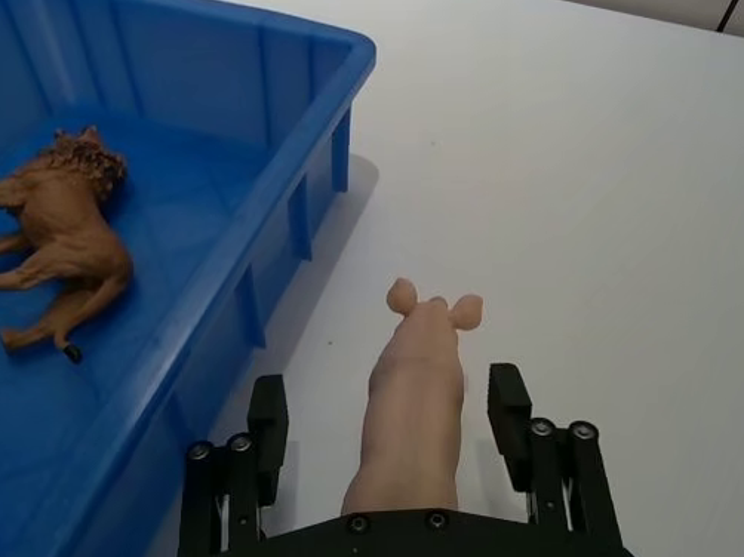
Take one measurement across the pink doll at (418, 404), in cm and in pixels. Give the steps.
Actual size ≈ 2.7 cm
Endpoints: (368, 394), (460, 413)
Apparent size = √((460 - 368)² + (413 - 394)²) = 94 px
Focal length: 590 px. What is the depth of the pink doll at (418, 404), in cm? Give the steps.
Distance = focal length × actual size / apparent size = 590 × 2.7 / 94 = 16.9 cm
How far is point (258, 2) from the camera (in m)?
0.41
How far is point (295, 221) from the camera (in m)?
0.23
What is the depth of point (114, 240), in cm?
22.5
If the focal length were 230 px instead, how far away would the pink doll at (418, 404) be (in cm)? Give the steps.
Distance = focal length × actual size / apparent size = 230 × 2.7 / 94 = 6.6 cm
